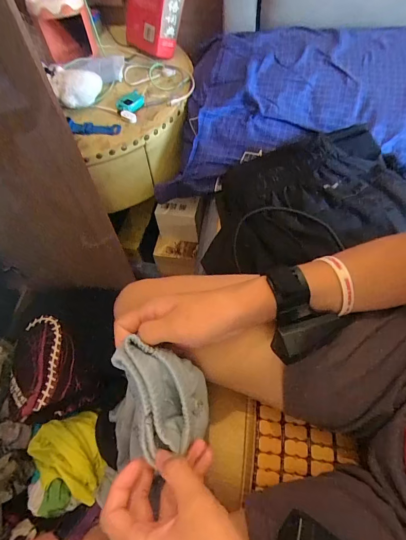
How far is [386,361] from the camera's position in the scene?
13.09 inches

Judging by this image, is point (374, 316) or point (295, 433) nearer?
point (374, 316)

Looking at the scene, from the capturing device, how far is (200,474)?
304 mm

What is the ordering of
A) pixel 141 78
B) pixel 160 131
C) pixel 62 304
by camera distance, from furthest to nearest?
pixel 62 304 → pixel 141 78 → pixel 160 131

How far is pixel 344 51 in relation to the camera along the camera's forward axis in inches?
24.36

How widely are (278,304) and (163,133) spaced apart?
42.5cm

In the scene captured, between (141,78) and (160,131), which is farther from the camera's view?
(141,78)

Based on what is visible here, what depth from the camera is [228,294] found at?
0.315m

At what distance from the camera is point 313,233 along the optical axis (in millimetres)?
467

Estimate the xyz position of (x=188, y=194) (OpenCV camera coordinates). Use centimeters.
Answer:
(-2.8, -15.2, 64.2)

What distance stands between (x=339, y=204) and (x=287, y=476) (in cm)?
37.2

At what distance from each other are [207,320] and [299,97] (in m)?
0.492

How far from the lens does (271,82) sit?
0.590 metres

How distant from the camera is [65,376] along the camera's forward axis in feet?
2.516

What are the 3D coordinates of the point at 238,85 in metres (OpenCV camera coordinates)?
(0.066, -0.346, 0.602)

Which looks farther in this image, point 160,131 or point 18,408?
point 18,408

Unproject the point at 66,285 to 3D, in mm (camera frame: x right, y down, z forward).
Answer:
(-425, 47, 1001)

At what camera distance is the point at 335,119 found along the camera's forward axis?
57.3 cm

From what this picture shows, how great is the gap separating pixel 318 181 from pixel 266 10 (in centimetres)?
47.8

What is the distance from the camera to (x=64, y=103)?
60.3 centimetres

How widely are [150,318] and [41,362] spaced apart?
59.1cm

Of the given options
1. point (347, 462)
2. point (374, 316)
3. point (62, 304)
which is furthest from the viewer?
point (62, 304)

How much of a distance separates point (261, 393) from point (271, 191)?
0.292m
